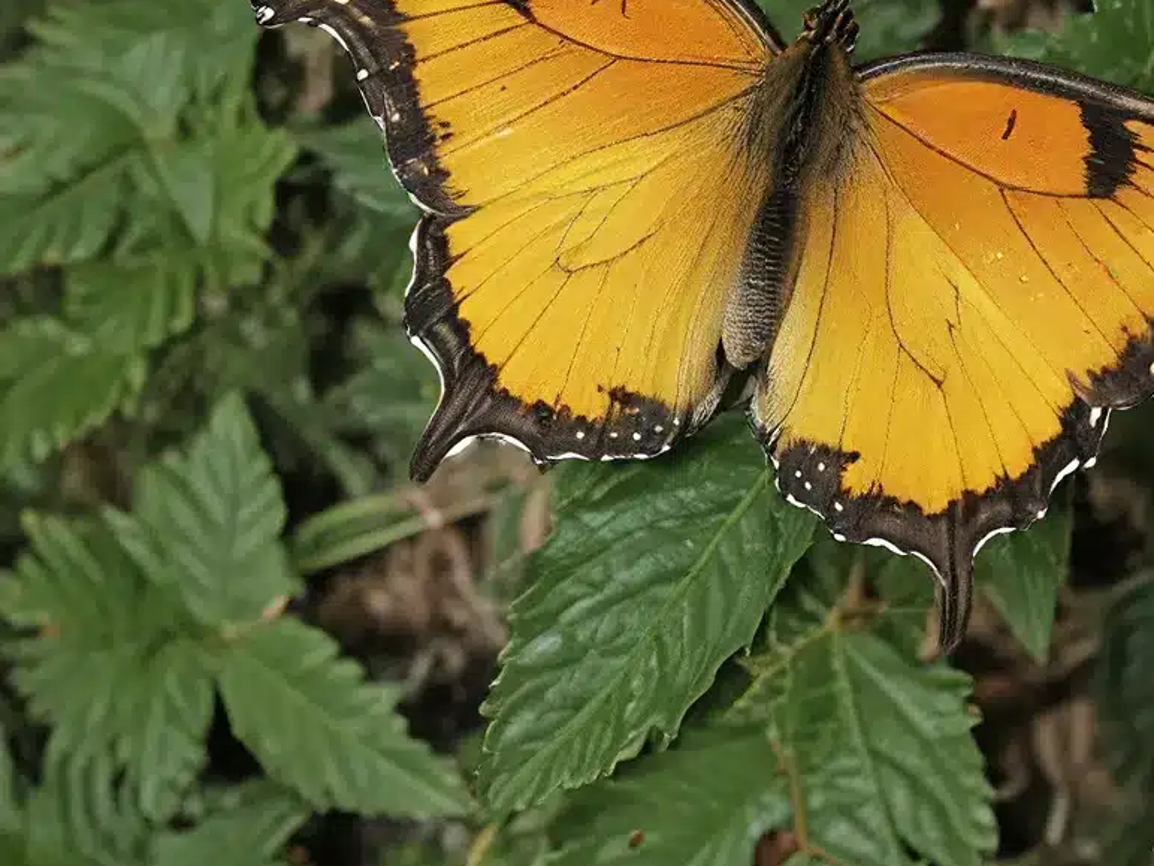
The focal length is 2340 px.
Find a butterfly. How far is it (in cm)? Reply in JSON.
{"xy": [776, 216], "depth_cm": 15.6}
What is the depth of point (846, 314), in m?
0.154
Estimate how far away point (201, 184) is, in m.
0.197
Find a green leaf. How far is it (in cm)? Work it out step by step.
Position in the image: (634, 612)
Opposite edges: (491, 808), (757, 446)
Apparent size = √((757 − 491)² + (808 − 446)²) = 449 px
True size ≈ 2.9 cm
Distance from the camera = focal length × true size ÷ apparent size = 2340 × 2.9 ÷ 449 = 15.1 cm
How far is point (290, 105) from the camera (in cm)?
20.7
